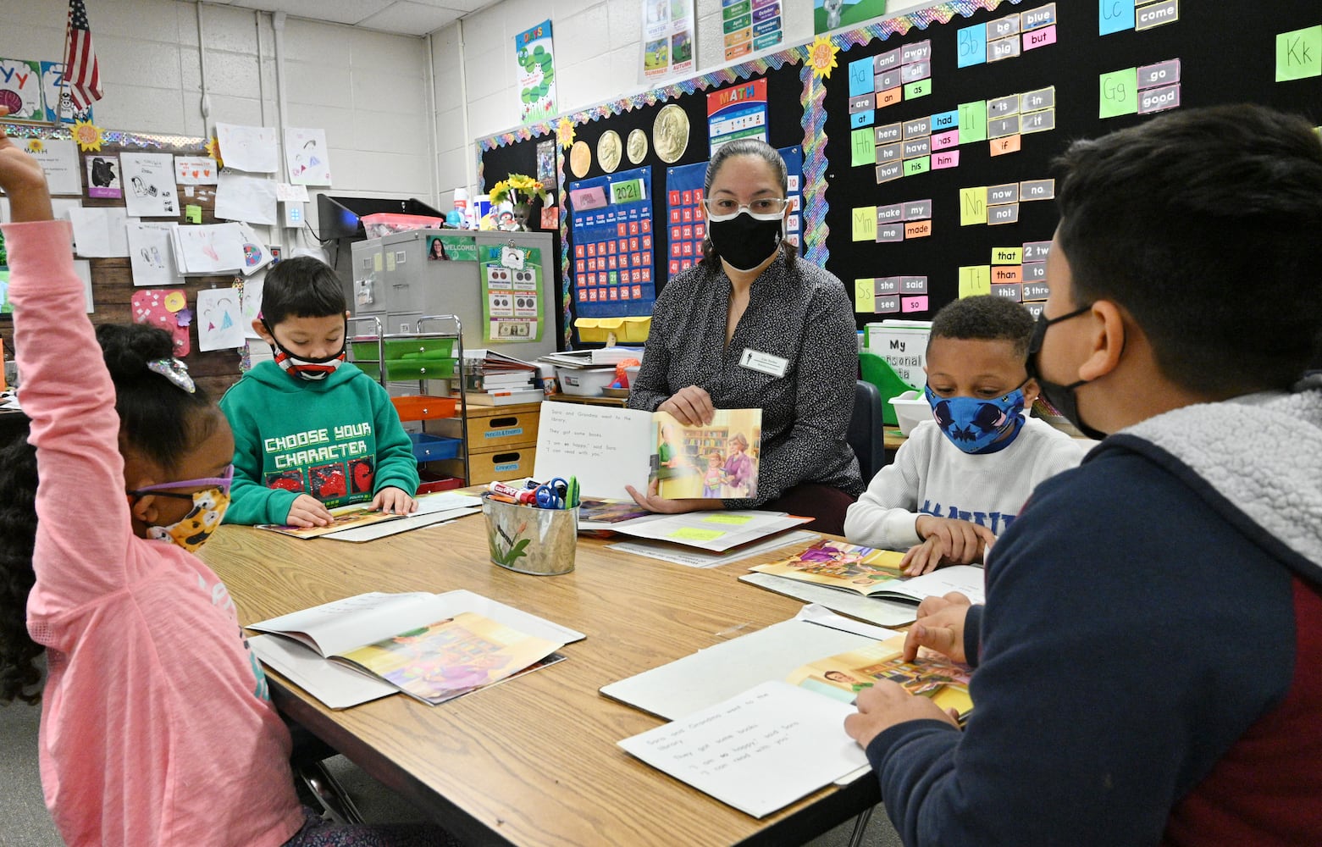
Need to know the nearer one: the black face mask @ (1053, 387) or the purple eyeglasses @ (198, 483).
black face mask
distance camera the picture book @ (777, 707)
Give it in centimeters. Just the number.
108.2
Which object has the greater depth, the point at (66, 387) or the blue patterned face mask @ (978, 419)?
blue patterned face mask @ (978, 419)
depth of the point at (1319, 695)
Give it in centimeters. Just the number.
77.1
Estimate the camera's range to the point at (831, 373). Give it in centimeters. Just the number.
205.9
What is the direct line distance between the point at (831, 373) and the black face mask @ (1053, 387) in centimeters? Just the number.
108.3
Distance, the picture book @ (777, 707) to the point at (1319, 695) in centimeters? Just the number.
45.5
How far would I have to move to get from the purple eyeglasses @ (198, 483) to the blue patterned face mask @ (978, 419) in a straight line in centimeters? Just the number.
101.5
